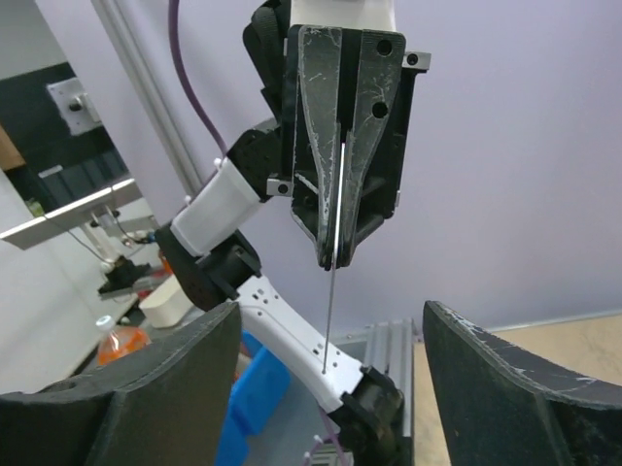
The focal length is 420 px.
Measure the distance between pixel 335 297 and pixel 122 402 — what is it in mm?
787

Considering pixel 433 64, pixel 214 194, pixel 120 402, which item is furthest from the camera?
pixel 433 64

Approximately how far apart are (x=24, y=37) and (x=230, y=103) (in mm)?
2708

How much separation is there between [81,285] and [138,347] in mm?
2340

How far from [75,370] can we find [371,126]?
3096 mm

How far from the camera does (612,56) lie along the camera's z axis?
549 millimetres

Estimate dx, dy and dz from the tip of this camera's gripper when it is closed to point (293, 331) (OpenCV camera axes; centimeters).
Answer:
(-2.8, 9.6, 38.3)

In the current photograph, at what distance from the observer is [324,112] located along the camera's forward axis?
0.675ft

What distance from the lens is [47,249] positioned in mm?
2745

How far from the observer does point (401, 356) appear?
762 mm

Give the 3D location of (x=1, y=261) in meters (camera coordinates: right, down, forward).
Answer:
(-1.770, 0.165, 2.504)

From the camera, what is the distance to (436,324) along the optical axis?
124 millimetres

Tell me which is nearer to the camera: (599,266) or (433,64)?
(433,64)

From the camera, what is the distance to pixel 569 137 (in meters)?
0.608

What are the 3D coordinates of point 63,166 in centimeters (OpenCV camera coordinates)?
(-60.6, -16.3, 106.9)

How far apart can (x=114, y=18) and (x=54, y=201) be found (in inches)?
100.01

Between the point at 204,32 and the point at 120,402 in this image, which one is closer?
the point at 120,402

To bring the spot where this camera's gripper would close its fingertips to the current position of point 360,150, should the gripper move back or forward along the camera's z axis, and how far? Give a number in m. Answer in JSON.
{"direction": "forward", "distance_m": 0.047}

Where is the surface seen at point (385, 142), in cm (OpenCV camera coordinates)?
(4.1, -5.0, 23.2)

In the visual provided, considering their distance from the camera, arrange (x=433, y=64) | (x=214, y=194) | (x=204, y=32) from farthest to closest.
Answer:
(x=204, y=32), (x=433, y=64), (x=214, y=194)

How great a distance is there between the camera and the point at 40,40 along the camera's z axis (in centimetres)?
271.7

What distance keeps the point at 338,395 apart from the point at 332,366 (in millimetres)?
36

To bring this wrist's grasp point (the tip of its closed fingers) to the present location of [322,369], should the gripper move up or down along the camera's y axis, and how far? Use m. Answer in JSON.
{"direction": "down", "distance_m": 0.142}

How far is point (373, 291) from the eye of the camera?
0.816 meters

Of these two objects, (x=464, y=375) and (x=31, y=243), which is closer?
(x=464, y=375)

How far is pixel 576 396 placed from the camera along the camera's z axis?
0.203 ft

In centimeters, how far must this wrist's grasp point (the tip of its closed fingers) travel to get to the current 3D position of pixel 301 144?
11.5
